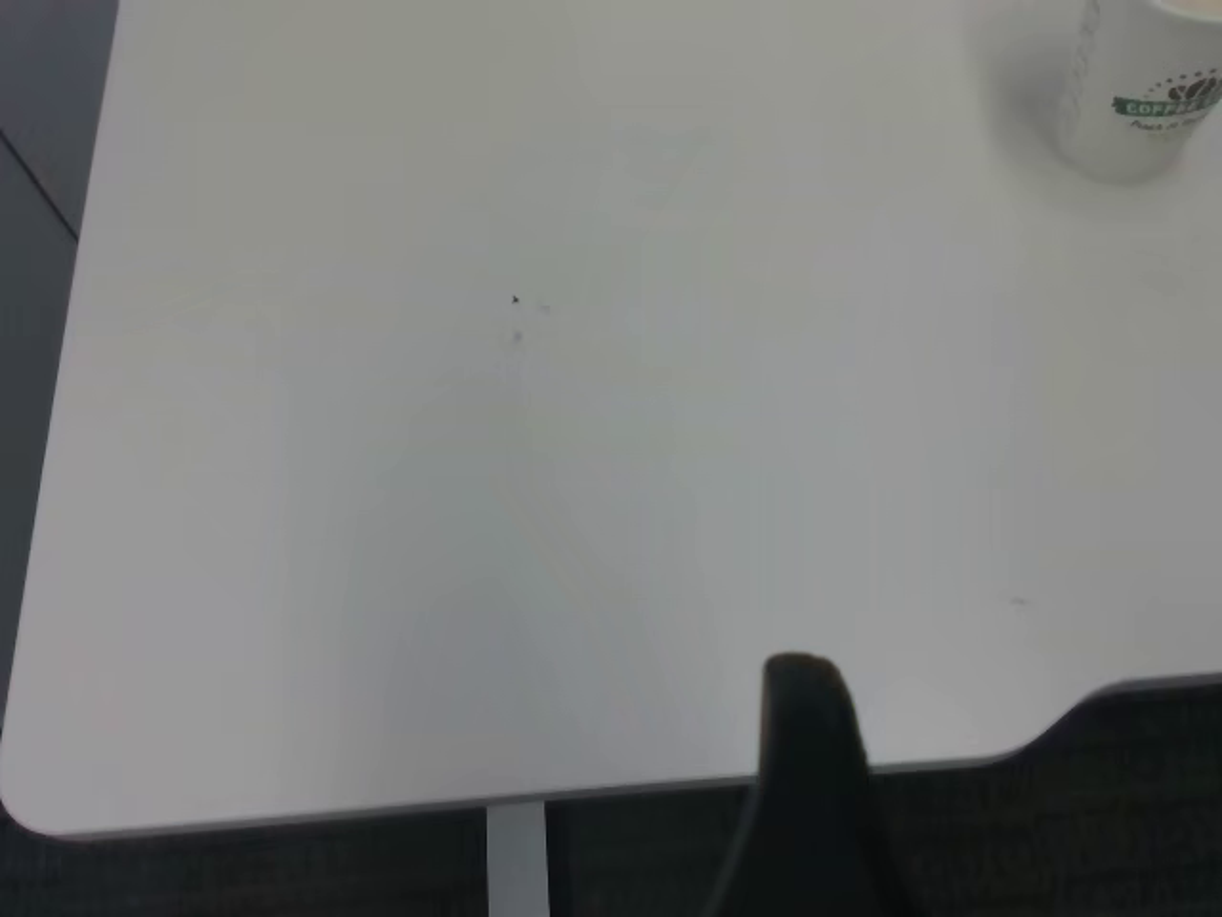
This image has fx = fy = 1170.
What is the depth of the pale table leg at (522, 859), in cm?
146.2
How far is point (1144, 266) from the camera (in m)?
0.579
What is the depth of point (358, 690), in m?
0.503
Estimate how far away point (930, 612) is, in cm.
50.7
